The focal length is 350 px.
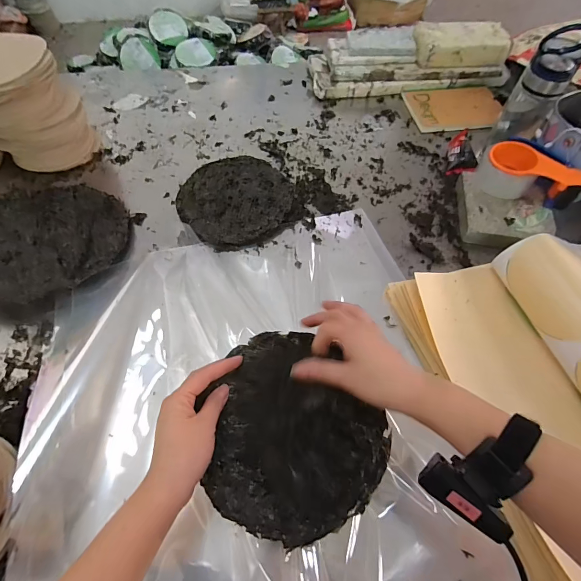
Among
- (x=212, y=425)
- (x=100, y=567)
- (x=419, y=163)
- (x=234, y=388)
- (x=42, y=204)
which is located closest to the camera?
(x=100, y=567)

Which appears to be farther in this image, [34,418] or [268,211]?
[268,211]

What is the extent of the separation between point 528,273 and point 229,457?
1.534 ft

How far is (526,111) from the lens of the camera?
1.919 ft

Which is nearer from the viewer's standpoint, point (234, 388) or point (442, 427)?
point (442, 427)

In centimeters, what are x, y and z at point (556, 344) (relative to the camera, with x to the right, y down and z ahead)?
(35.4, 7.2, 46.0)

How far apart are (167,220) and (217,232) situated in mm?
102

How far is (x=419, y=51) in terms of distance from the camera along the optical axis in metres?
0.77

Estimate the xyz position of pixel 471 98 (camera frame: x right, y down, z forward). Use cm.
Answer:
(41.5, -44.0, 79.3)

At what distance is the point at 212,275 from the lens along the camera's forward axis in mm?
514

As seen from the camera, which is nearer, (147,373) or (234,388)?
(234,388)

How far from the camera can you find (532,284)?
1.607 feet

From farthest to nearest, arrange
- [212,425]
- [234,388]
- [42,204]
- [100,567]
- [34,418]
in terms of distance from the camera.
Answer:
[42,204] → [34,418] → [234,388] → [212,425] → [100,567]

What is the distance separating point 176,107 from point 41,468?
72.0 centimetres

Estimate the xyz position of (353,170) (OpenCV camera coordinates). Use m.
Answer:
(0.125, -0.237, 0.685)

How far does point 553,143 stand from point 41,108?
2.769ft

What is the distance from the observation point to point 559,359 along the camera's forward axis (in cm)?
45.7

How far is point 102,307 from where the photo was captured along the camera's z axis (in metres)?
0.51

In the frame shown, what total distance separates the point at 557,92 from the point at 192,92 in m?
0.71

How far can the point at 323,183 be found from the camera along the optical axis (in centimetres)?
66.2

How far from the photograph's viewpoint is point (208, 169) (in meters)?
0.65

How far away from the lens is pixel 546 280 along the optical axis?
0.48 metres

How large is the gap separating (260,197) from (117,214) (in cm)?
24.2
